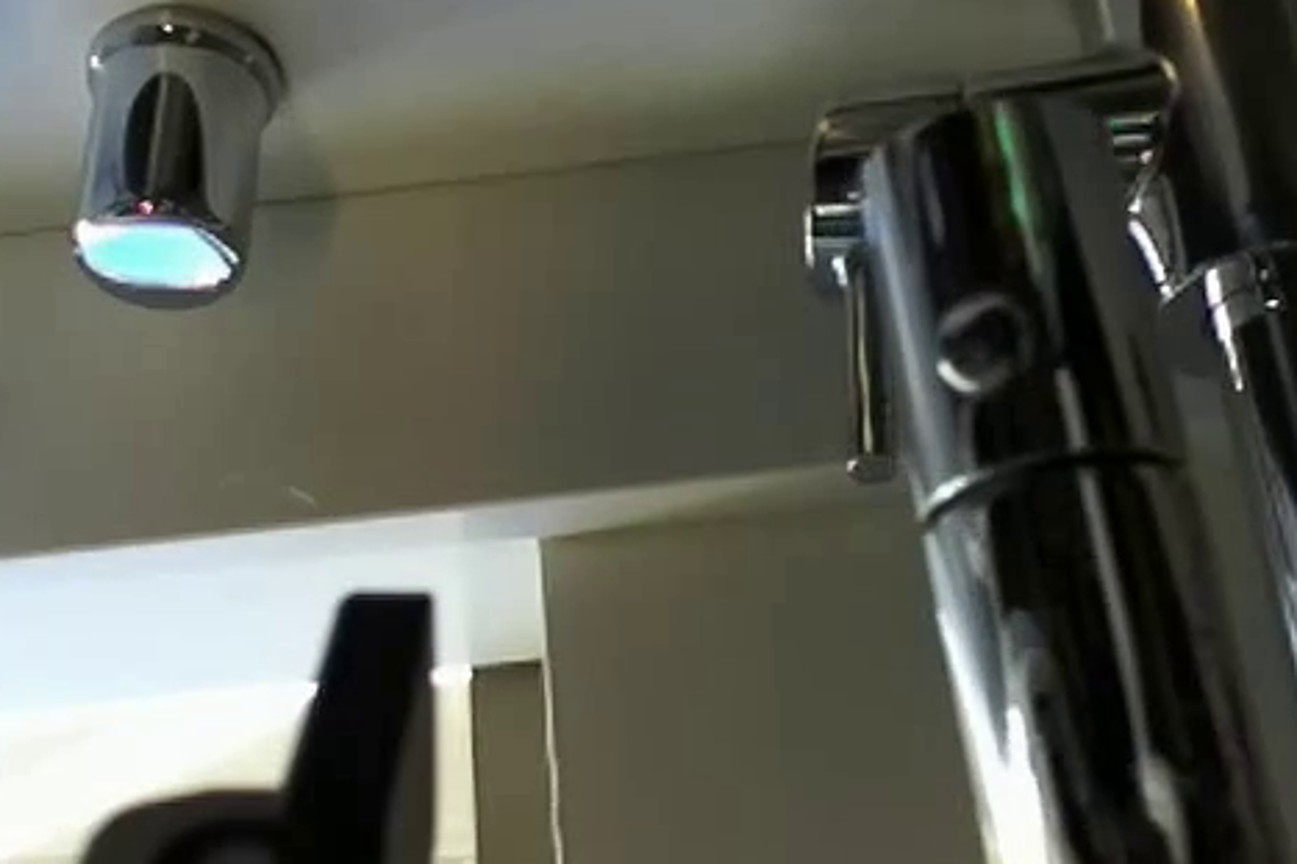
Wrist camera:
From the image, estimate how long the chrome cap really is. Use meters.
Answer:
0.073 m
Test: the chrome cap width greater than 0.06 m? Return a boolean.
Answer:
false
